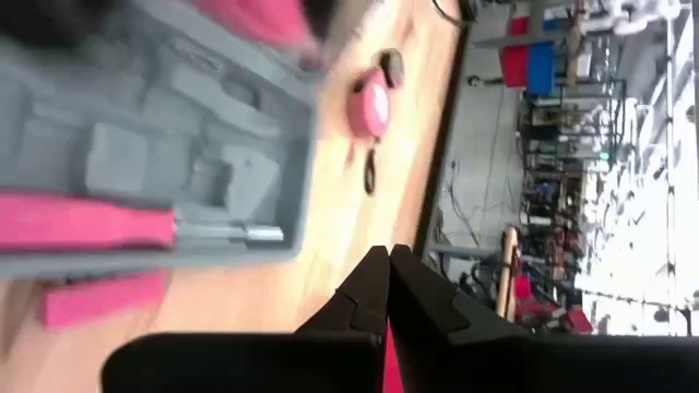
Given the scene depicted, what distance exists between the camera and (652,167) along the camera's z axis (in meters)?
3.113

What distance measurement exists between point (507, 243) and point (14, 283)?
2.358 metres

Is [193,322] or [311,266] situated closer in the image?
[193,322]

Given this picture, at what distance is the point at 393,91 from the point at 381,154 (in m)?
0.082

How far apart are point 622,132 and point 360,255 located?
3.910 m

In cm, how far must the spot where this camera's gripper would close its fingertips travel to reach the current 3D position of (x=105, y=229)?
12.8

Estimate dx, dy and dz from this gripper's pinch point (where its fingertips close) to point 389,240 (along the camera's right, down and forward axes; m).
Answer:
(0.040, 0.036, 0.350)

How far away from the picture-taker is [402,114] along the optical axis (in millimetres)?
462

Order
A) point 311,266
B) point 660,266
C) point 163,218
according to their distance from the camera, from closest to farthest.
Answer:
1. point 163,218
2. point 311,266
3. point 660,266

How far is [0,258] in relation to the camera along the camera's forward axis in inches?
5.05

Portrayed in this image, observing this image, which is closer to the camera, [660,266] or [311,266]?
[311,266]

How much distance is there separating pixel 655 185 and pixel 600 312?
122.4cm

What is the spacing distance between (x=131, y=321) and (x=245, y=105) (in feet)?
0.446

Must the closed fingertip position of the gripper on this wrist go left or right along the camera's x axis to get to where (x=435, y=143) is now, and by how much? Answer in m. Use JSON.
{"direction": "right", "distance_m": 0.130}

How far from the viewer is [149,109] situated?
173 mm

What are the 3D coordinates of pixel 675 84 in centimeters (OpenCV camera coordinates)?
(284.2, -99.4, 306.2)

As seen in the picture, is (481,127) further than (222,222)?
Yes

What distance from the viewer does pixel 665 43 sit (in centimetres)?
312.0

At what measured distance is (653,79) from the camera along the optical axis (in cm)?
316.2

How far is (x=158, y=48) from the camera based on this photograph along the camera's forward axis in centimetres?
17.3

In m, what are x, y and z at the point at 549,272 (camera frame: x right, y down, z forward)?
(1.925, 0.713, 3.385)

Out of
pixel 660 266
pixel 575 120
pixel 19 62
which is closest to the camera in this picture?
pixel 19 62

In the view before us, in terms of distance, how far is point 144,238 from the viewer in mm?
173

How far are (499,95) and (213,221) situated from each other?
4.150 m

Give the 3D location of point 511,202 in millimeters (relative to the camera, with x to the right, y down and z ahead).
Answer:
(1694, 44, 3698)

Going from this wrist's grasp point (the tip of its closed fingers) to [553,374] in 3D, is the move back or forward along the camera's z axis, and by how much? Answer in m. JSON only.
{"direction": "back", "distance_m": 0.074}

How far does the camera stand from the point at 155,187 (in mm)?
180
